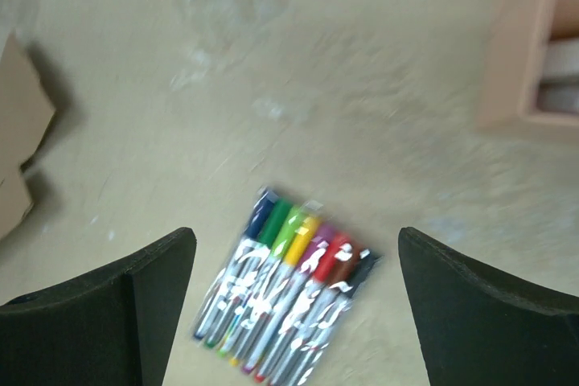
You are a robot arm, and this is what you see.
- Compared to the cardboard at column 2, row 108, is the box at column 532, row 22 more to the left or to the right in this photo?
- right
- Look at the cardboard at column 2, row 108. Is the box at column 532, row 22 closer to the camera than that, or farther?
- closer
